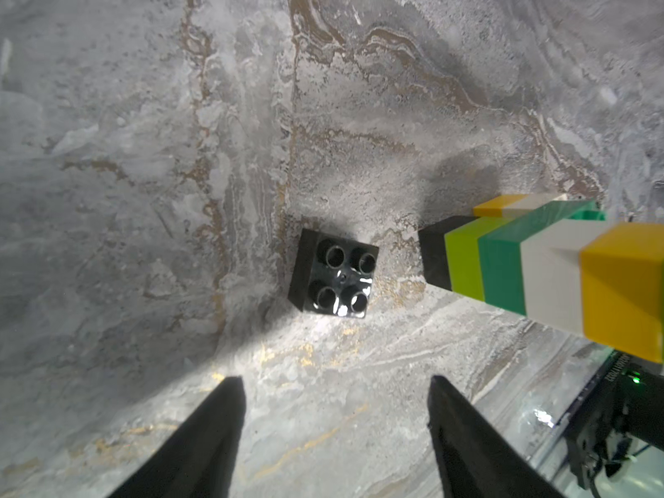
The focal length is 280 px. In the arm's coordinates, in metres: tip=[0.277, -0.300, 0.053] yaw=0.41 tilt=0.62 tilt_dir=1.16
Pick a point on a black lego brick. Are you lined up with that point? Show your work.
Black lego brick: pixel (330, 287)
Spot straight below the gripper: (295, 343)
Offset right in the image ≈ 0.006 m
Offset up in the image ≈ 0.030 m
Image right, in the arm's axes = (cos(yaw), sin(yaw)) = (cos(0.41), sin(0.41)) = (0.917, 0.399)
Image up, in the arm's axes = (-sin(yaw), cos(yaw)) = (-0.399, 0.917)
Move = offset right × image right + offset up × image up = 0.006 × (0.917, 0.399) + 0.030 × (-0.399, 0.917) = (-0.006, 0.030) m
Target = tip + move = (0.277, -0.300) + (-0.006, 0.030) = (0.271, -0.270) m
Distance to move = √((-0.006)² + 0.030²) = 0.031 m
Lined up (within 0.02 m)? 0.031 ≥ 0.02, so no
